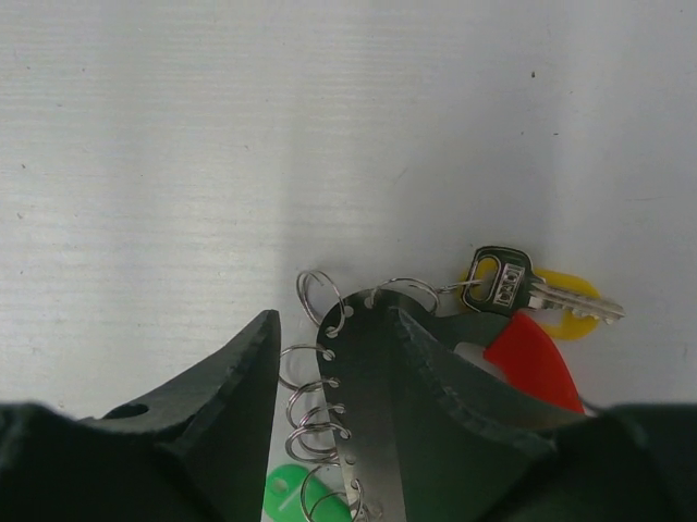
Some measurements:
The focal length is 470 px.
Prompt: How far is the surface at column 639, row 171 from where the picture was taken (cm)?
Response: about 15.7 centimetres

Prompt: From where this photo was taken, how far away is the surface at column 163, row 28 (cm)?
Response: about 16.8 centimetres

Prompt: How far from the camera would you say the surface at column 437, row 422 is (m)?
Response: about 0.073 metres

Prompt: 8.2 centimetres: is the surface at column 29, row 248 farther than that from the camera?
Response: yep

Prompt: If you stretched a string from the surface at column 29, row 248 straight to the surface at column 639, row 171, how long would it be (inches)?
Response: about 8.9 inches

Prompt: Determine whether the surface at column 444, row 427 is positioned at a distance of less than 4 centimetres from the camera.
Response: nope

